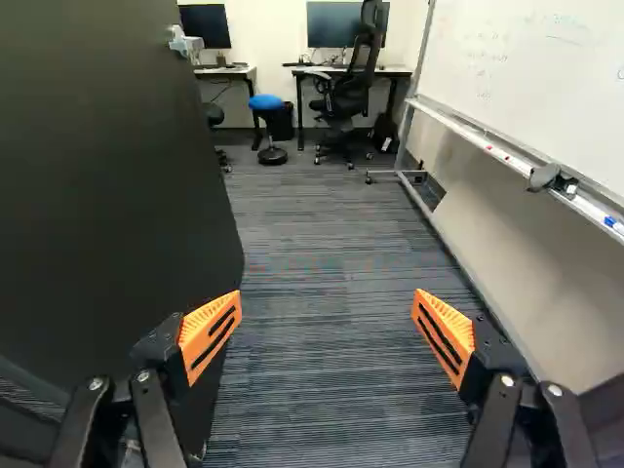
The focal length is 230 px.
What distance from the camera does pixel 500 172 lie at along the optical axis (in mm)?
1094

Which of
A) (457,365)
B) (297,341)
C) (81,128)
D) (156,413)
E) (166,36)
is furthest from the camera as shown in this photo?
(297,341)

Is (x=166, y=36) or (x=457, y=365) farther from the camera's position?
(x=166, y=36)

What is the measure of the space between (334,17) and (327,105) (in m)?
0.949

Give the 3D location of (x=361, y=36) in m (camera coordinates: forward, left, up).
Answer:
(1.757, -0.309, 1.586)

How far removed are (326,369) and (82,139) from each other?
97.8 centimetres

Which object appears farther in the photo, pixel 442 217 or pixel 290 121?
pixel 290 121

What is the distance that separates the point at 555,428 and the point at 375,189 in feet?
6.888

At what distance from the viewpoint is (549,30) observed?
0.707 meters

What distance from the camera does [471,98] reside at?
3.664ft

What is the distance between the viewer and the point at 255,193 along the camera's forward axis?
200.6 centimetres

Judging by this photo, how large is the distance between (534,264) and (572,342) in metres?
0.292

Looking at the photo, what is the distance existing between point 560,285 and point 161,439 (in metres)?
1.172

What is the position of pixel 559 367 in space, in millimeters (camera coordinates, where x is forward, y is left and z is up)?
(815, -863, -445)

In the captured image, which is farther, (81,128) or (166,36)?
(166,36)

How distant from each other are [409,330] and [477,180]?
0.893 meters

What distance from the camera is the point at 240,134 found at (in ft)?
10.228

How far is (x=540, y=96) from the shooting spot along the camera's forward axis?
2.501 feet

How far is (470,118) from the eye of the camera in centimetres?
112.3

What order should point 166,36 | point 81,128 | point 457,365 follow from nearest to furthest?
point 457,365 < point 81,128 < point 166,36

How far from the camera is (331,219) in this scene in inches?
67.66

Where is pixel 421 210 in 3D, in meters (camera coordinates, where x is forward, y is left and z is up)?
(1.658, -0.721, 0.244)

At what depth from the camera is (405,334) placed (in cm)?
105.4
